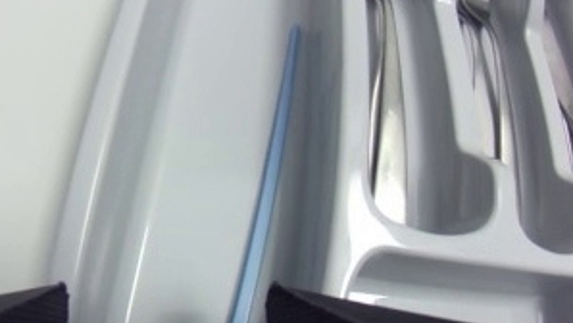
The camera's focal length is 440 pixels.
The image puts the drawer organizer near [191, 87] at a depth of 0.194 m.
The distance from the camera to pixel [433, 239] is 0.140 m.
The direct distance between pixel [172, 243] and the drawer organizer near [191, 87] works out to 0.072 m.
